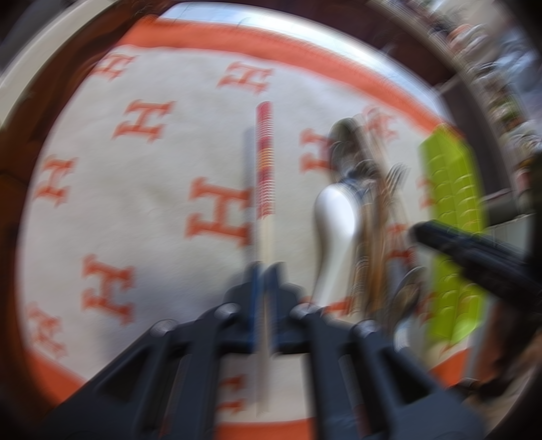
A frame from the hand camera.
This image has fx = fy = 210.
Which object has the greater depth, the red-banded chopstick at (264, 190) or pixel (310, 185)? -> Pixel (310, 185), by depth.
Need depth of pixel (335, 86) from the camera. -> Maybe 208 mm.
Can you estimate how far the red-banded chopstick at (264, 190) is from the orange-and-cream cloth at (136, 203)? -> About 94 mm apart.
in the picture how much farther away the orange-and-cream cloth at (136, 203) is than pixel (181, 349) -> I'd say 72 mm.
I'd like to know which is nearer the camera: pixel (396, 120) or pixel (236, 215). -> Pixel (236, 215) is closer to the camera.
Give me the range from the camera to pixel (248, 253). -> 143 mm, roughly.
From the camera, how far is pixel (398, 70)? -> It's roughly 299 mm from the lens.
